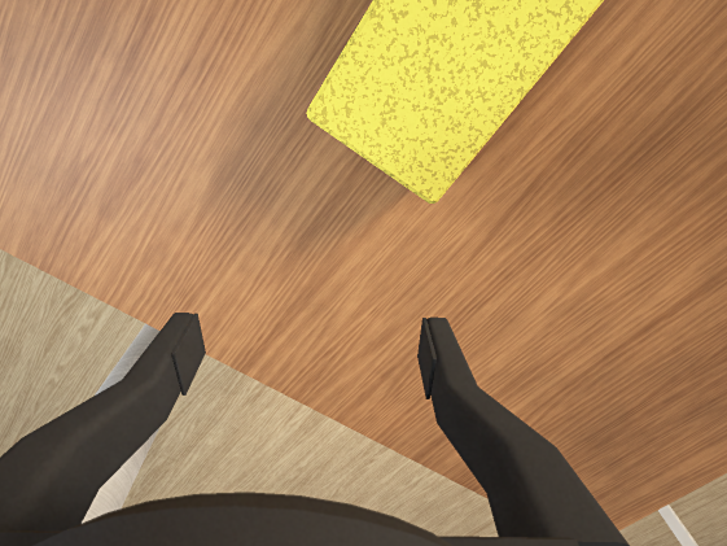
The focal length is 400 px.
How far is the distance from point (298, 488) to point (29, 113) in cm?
186.0

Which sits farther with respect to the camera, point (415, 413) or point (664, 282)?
point (415, 413)

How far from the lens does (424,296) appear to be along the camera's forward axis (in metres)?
0.249

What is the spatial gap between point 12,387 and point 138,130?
1.711 meters

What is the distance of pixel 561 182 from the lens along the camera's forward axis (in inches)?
8.50

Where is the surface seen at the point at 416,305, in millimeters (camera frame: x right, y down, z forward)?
(34, 20, 252)

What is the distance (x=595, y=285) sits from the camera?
9.88 inches

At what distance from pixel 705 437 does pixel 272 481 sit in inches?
67.33

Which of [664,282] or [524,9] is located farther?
[664,282]

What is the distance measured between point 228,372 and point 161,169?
4.317 feet

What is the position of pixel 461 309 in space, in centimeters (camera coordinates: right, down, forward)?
(6.3, 2.3, 25.5)

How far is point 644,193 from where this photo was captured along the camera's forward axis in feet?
0.727

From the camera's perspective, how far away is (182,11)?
168 mm

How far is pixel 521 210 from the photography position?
0.732 ft

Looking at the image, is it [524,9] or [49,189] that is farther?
[49,189]

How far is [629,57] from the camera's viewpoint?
0.187 meters

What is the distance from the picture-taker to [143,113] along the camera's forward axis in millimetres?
187

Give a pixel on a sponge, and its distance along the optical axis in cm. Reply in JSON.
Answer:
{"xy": [455, 53], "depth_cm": 15.3}
